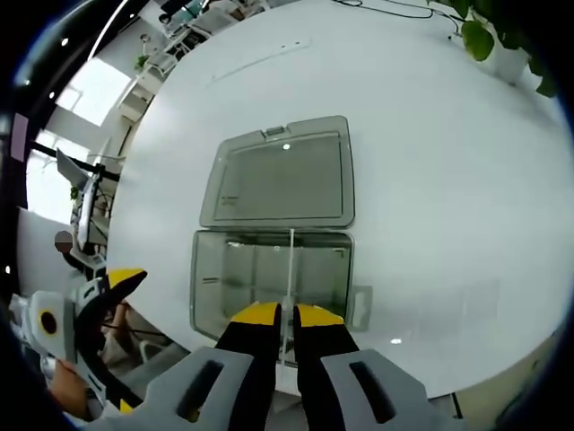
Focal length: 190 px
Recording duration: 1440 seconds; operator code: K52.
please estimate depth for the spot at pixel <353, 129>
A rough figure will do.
About 19 cm.
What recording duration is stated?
1440 seconds
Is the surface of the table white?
Yes, the surface of the table is white.
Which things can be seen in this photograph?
The photograph shows a white table, a rectangular container with its lid, gripper fingers with yellow tips, a second gripper at the left and some green leaves.
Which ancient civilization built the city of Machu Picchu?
The Inca civilization
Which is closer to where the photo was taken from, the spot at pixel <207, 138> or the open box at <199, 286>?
Pretty sure it's the open box at <199, 286>.
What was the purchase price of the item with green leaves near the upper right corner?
The photograph does not show its price, so I cannot tell.
